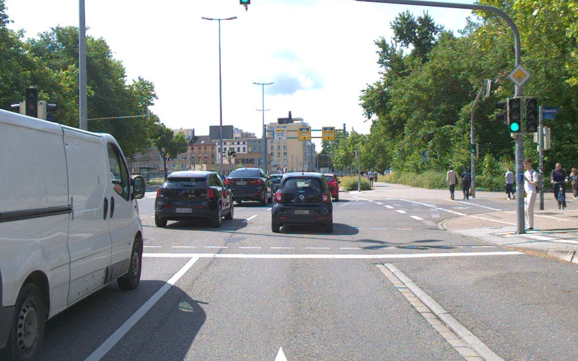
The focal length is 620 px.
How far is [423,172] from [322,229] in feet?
125

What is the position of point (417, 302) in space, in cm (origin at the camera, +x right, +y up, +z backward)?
(158, -143, -757)

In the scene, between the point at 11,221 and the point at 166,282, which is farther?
the point at 166,282

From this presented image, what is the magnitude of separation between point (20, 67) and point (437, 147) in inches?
1213

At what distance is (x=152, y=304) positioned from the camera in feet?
23.8

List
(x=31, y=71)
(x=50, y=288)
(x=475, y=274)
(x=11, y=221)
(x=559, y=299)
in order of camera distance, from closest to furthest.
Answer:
(x=11, y=221)
(x=50, y=288)
(x=559, y=299)
(x=475, y=274)
(x=31, y=71)

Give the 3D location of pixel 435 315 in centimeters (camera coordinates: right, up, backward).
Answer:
(169, -147, -708)

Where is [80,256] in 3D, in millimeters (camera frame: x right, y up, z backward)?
(-1965, -683, -5850)

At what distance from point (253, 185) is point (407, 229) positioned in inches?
445

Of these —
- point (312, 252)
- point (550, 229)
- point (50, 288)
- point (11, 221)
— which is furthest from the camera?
point (550, 229)

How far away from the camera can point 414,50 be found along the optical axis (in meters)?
71.9

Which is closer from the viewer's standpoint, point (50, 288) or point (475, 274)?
point (50, 288)

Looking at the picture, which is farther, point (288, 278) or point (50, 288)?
point (288, 278)

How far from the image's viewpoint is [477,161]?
147 feet

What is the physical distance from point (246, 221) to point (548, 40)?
10.6 metres

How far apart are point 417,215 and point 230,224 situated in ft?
24.4

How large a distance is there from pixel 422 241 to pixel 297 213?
3.43 m

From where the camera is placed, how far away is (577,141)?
1602 inches

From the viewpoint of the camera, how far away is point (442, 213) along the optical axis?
22969mm

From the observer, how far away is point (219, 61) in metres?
45.3

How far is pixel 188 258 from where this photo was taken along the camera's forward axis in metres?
11.1

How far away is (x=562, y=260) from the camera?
33.9 ft

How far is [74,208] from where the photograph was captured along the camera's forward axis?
18.7 ft
